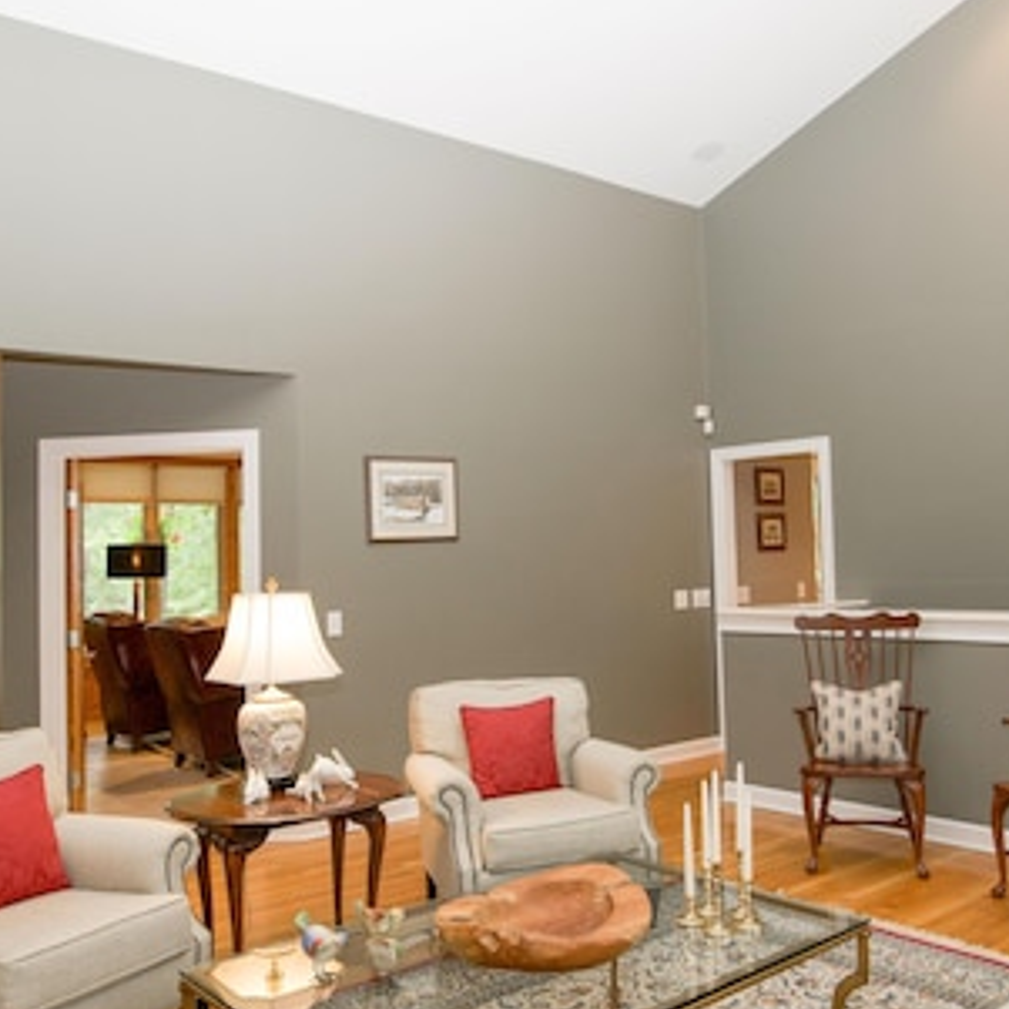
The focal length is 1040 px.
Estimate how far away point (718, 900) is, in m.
2.776
